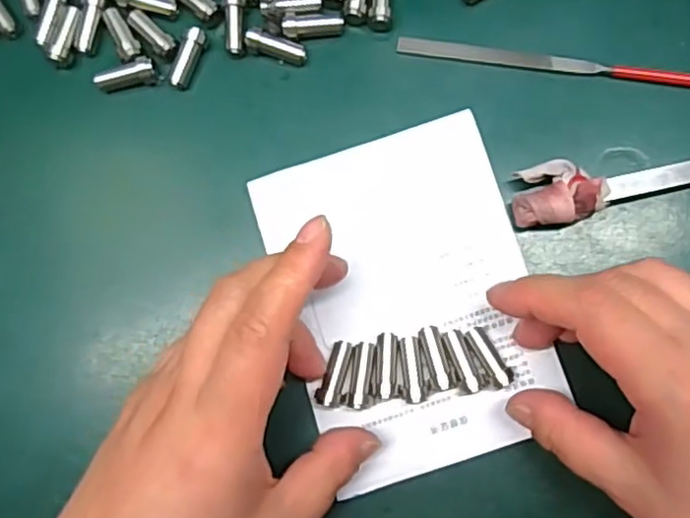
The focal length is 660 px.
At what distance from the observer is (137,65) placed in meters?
0.296

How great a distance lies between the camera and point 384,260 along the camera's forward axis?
0.936ft

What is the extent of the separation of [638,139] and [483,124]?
69mm

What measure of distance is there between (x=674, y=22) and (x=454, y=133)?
0.372ft

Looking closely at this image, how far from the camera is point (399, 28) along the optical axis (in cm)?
29.7

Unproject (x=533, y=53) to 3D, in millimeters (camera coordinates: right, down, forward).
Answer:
(85, -92, 289)

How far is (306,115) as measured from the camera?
302 mm

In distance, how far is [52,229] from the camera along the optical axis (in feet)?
1.029

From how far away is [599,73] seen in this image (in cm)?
28.2

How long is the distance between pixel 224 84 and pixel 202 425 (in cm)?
16.0

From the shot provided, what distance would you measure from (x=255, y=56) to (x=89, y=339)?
14.6 centimetres

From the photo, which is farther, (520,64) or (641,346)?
(520,64)

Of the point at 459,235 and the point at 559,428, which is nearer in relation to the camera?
the point at 559,428

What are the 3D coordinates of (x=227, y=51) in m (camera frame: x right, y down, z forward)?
(-0.052, -0.093, 0.301)

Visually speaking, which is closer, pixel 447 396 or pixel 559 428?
pixel 559 428

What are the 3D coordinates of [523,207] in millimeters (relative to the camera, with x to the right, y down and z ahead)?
(74, -21, 267)

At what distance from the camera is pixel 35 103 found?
0.312m

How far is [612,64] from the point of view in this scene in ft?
0.933

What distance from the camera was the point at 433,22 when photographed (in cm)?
29.6

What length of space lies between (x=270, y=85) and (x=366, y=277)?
0.323ft

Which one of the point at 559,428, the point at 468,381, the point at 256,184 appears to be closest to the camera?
the point at 559,428

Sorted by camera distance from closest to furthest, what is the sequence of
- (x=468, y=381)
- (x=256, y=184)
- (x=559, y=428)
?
(x=559, y=428)
(x=468, y=381)
(x=256, y=184)

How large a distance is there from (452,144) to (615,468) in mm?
146
